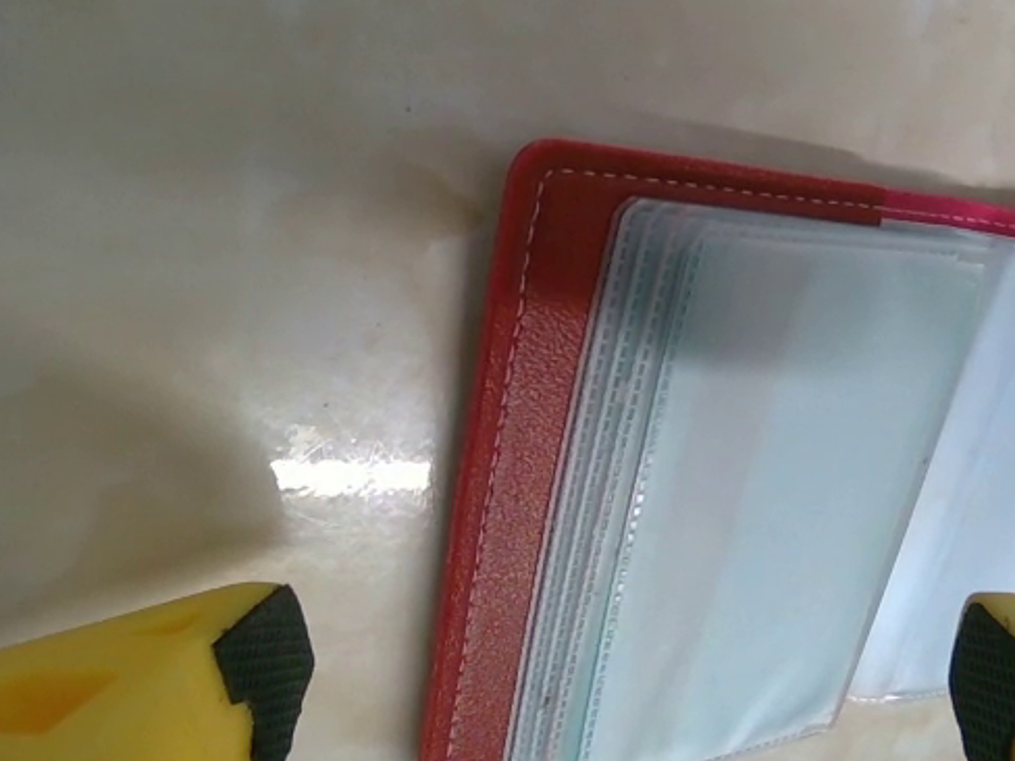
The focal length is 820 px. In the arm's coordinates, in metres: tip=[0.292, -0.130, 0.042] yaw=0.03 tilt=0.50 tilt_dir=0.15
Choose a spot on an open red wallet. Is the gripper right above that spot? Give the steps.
Open red wallet: at (500, 512)
Going straight down, the gripper lands at: (554, 529)
Offset right in the image ≈ -0.007 m
Offset up in the image ≈ 0.003 m
Image right, in the arm's axes = (cos(yaw), sin(yaw)) = (cos(0.03), sin(0.03)) = (1.000, 0.030)
Image up, in the arm's axes = (-sin(yaw), cos(yaw)) = (-0.030, 1.000)
Move = offset right · image right + offset up · image up = -0.007 · (1.000, 0.030) + 0.003 · (-0.030, 1.000) = (-0.007, 0.003) m
Goal = tip + move = (0.292, -0.130) + (-0.007, 0.003) = (0.285, -0.127) m
Length of the move = √((-0.007)² + 0.003²) = 0.008 m
Lined up (within 0.02 m)? 0.008 < 0.02, so yes
